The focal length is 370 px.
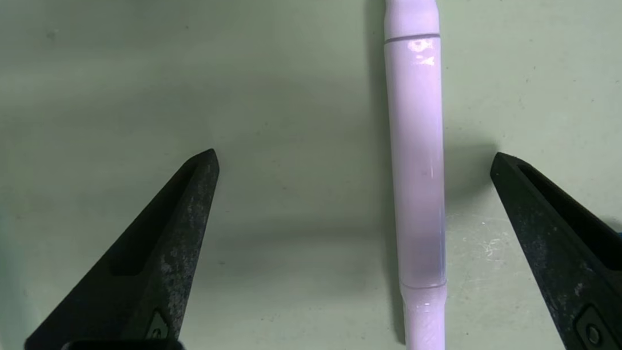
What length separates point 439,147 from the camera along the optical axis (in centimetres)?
11.6

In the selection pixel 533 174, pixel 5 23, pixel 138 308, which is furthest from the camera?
pixel 5 23

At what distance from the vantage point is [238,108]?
128 mm

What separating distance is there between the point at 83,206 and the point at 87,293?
7.9cm

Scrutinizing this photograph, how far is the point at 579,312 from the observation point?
0.08 meters

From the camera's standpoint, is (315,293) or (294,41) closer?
(294,41)

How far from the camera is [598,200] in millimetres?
132

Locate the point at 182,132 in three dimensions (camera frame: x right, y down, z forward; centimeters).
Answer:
(-4.5, -1.5, 13.0)

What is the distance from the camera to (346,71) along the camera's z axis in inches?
4.87

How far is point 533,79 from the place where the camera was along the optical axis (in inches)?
4.83

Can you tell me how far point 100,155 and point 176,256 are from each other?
2.66 inches

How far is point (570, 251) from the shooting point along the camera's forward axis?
7.9cm

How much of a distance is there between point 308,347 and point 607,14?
0.16 m

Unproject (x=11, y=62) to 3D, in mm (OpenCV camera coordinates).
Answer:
(-100, -38, 126)

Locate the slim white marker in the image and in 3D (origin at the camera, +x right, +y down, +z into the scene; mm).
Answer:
(420,166), at (35, -3, 118)

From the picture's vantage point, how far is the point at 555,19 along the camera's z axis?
4.65 inches

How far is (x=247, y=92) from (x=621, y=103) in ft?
0.43

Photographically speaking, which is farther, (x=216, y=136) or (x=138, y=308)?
(x=216, y=136)
